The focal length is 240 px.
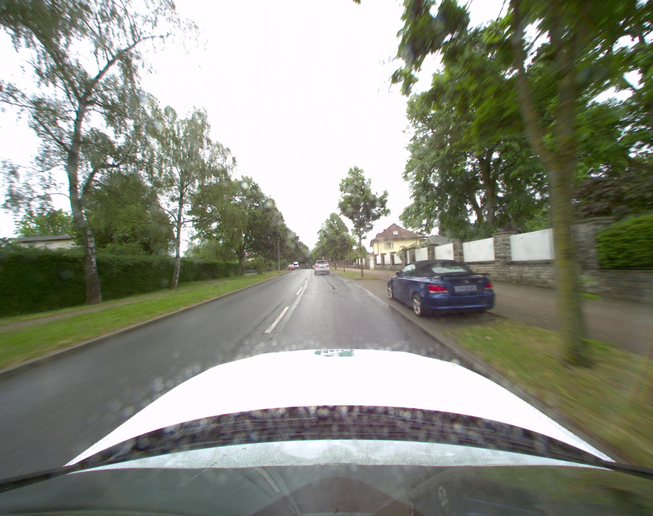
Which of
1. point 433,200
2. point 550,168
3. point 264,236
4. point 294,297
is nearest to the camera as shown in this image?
point 550,168

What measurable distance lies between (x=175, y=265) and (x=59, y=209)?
8319 millimetres

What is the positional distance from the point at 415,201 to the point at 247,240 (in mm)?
17906

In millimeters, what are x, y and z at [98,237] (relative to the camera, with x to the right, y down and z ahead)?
(-21435, -1696, 22543)

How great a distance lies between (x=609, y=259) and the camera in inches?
258

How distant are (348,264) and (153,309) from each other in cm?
5312

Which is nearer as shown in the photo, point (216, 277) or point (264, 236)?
point (264, 236)

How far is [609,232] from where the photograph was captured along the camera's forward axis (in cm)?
652

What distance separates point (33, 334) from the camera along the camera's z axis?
15.9 feet

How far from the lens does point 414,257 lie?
20624 mm

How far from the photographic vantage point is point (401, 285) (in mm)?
7403

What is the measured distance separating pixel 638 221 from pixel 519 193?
16.7m

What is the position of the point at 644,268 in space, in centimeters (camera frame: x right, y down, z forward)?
(792, 29, 617)

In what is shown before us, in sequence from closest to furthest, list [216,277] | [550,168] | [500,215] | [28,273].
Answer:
[550,168] → [28,273] → [500,215] → [216,277]

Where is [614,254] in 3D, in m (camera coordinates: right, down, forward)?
(7.39, -0.06, 6.36)

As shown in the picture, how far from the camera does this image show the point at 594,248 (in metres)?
6.84

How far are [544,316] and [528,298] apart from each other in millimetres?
2177

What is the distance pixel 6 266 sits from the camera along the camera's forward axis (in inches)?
392

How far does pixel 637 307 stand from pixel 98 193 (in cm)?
1893

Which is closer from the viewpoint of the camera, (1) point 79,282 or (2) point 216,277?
(1) point 79,282

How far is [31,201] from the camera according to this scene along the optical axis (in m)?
9.61

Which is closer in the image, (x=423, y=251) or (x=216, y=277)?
(x=423, y=251)

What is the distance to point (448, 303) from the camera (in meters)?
5.48
